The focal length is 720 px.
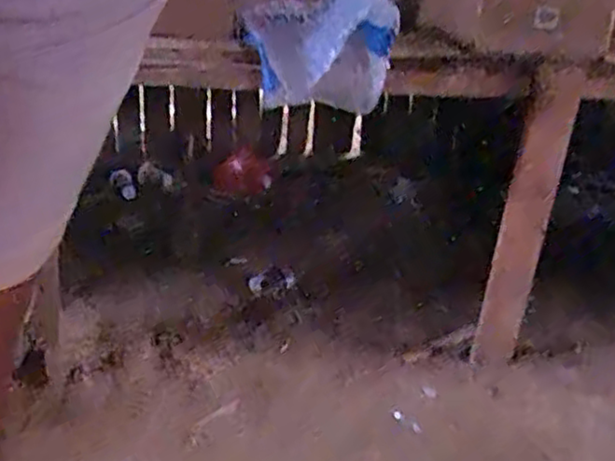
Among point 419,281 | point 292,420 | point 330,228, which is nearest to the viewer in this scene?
point 292,420

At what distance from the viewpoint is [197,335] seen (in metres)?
1.436

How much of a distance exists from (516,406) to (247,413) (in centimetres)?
49.3

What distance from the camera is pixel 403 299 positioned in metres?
1.485

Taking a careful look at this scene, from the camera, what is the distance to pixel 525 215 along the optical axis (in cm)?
142.5

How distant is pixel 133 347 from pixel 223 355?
0.581ft

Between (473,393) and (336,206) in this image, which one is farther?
(336,206)

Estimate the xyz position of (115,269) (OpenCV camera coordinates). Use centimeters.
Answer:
(-40.4, 8.2, 148.1)

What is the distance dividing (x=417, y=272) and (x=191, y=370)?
0.504 m

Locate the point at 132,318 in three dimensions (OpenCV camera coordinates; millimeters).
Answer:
(-352, 178, 1423)

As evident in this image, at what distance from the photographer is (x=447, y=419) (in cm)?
136.0

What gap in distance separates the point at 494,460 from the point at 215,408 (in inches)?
19.86

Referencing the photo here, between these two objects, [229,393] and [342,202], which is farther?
[342,202]

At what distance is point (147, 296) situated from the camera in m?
1.463

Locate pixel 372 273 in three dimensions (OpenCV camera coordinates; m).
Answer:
(0.136, 0.092, 1.536)

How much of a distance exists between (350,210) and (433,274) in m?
0.242

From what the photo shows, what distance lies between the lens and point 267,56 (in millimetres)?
1143

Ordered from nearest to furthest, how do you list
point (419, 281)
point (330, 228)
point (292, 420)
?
1. point (292, 420)
2. point (419, 281)
3. point (330, 228)

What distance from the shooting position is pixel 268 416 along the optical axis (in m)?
1.328

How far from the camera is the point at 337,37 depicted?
1141mm

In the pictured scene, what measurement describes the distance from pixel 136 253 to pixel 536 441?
85.6cm

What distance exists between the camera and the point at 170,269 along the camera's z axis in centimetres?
150.3

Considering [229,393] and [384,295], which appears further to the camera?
[384,295]
